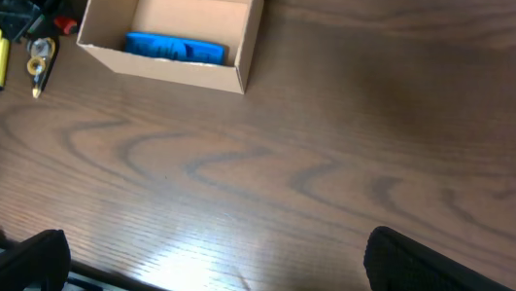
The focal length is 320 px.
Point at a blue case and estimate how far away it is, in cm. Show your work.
Location: (151, 45)
Endpoints: (126, 42), (224, 55)
Size in the image = sqrt((224 - 126)**2 + (55 - 42)**2) = 99 px
Actual size ~ 14.0 cm
Distance = focal length * actual size / size in the image = 320 * 14.0 / 99 = 45.3 cm
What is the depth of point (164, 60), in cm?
34.4
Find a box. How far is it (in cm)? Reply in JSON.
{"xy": [191, 0], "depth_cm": 45.4}
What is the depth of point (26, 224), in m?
0.441
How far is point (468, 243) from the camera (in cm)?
35.2
